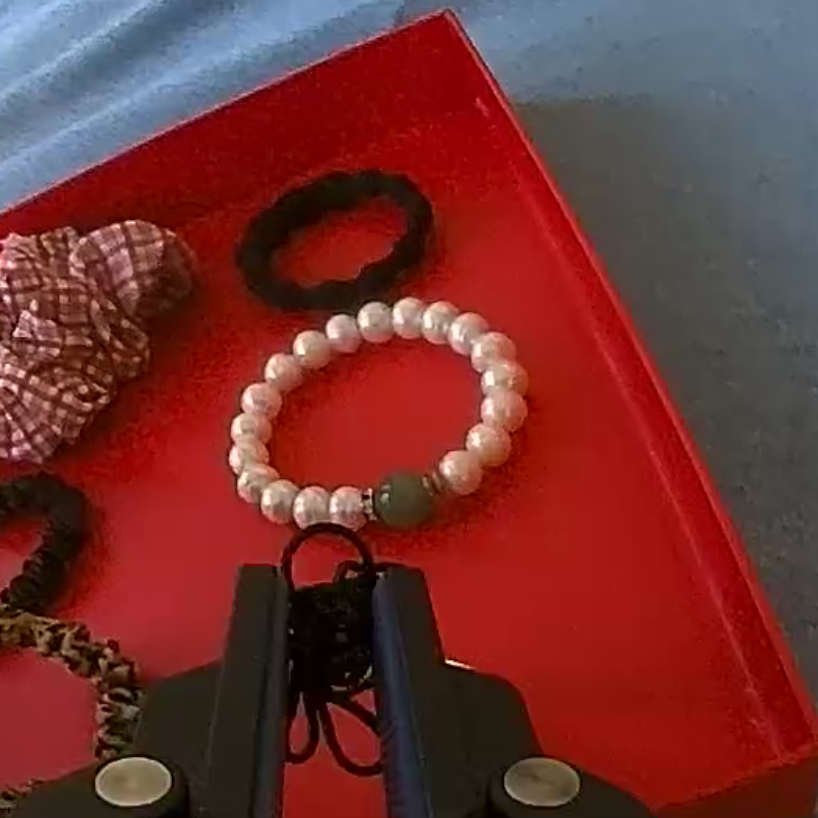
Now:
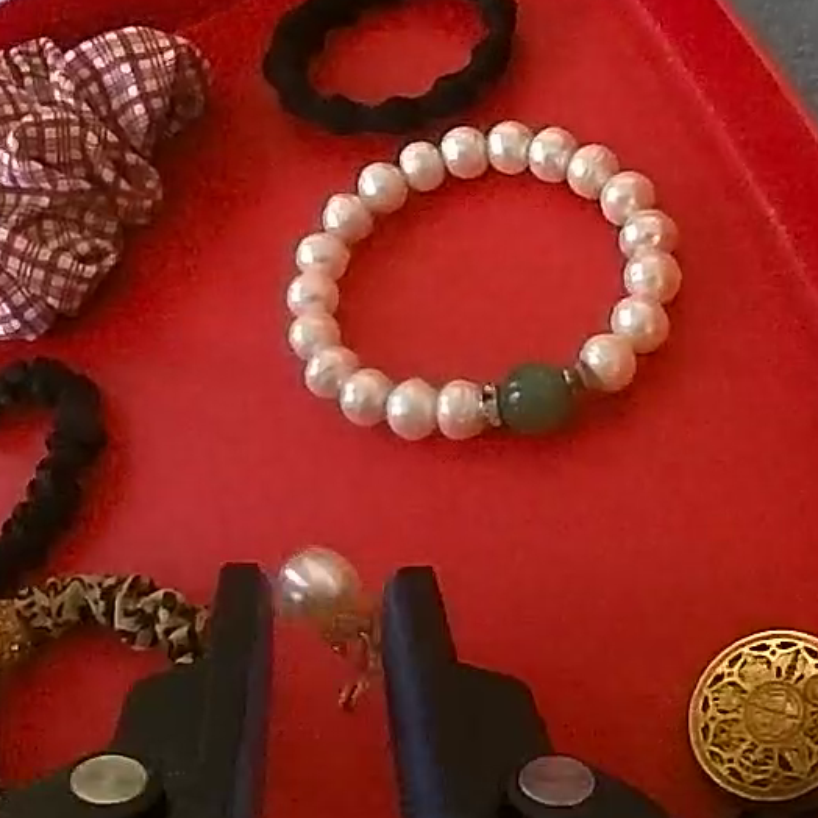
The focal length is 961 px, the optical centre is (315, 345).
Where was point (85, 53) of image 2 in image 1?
[95, 240]
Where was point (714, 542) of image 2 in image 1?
[534, 607]
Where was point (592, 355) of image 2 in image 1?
[447, 467]
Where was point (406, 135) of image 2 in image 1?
[335, 309]
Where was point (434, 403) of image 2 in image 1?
[327, 503]
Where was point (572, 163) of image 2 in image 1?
[452, 327]
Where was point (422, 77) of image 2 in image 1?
[353, 265]
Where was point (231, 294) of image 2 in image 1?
[192, 428]
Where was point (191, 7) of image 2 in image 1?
[185, 206]
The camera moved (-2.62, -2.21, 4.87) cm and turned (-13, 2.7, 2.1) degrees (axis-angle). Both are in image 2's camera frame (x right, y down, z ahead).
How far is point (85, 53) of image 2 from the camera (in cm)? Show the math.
Match in image 1: (95, 240)
Lens distortion: too large to triangulate
Estimated depth ≈ 20.0 cm
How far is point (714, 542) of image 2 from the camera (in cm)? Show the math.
Match in image 1: (534, 607)
Lens distortion: too large to triangulate
Estimated depth ≈ 13.4 cm
